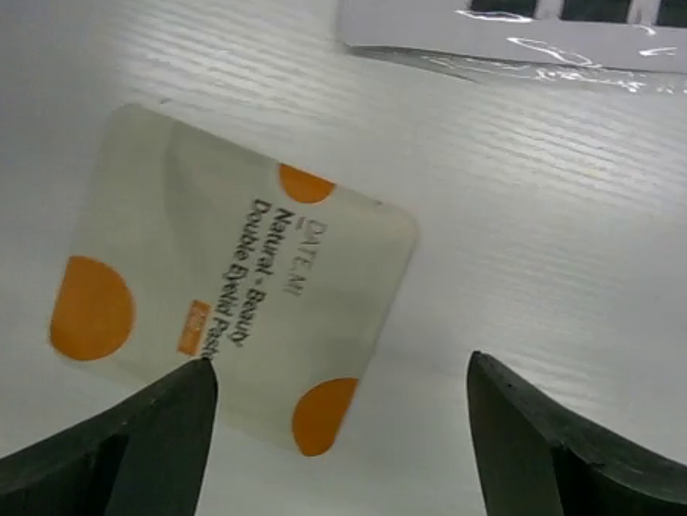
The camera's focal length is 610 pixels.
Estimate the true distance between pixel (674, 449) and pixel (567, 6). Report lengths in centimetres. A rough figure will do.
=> It comes to 16 cm.
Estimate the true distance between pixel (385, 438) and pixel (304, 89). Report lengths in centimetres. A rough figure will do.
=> It comes to 13 cm.
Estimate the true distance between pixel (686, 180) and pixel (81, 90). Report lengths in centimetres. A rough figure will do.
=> It comes to 21 cm.
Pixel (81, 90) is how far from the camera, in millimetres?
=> Roughly 211 mm from the viewpoint.
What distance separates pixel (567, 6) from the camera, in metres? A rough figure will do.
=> Around 0.20 m.
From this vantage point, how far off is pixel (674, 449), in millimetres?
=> It's 215 mm away.
